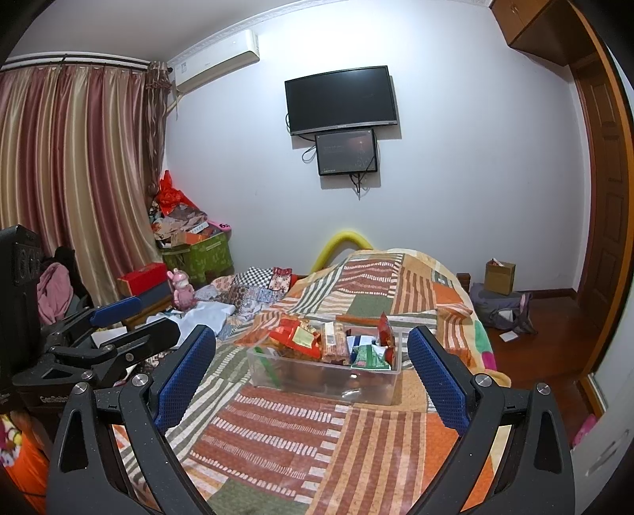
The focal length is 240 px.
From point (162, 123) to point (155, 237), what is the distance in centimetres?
116.3

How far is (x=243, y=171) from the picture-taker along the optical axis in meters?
1.79

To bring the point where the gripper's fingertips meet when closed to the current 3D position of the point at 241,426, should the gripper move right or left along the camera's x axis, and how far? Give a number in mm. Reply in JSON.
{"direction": "left", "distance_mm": 108}

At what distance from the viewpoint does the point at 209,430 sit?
0.969 ft

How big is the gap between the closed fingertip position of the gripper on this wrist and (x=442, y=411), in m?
0.08

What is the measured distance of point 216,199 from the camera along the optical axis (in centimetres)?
195.1

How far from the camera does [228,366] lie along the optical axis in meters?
0.46

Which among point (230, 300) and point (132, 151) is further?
point (132, 151)

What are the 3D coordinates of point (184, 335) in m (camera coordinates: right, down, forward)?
(-0.473, 0.272, 0.803)

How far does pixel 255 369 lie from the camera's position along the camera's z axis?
394mm

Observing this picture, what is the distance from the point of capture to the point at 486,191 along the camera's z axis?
4.246 feet

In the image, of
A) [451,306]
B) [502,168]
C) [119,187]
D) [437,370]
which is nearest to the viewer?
[437,370]

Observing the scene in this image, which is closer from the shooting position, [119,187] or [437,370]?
[437,370]

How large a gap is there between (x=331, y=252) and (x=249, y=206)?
745 mm

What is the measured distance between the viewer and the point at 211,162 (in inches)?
72.78

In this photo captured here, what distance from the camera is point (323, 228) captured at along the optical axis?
1.76 meters

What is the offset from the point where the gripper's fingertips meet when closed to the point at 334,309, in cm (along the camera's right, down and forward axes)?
(6.2, 8.6, 50.7)

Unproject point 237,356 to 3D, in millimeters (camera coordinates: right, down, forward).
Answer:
(-157, 202, 486)

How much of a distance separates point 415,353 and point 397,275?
0.66 meters

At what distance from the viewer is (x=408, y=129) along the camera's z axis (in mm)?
1338

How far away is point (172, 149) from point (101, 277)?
1.38m

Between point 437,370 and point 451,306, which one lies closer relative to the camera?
point 437,370

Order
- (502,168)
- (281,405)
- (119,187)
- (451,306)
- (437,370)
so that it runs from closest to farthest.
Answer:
(437,370)
(281,405)
(451,306)
(502,168)
(119,187)

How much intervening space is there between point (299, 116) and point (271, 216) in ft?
2.57

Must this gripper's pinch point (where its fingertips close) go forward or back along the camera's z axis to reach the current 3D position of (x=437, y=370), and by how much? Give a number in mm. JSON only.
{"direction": "back", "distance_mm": 49}

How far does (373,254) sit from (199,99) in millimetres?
2055

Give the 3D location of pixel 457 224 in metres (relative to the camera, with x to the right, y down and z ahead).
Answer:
(1.001, -0.266, 1.442)
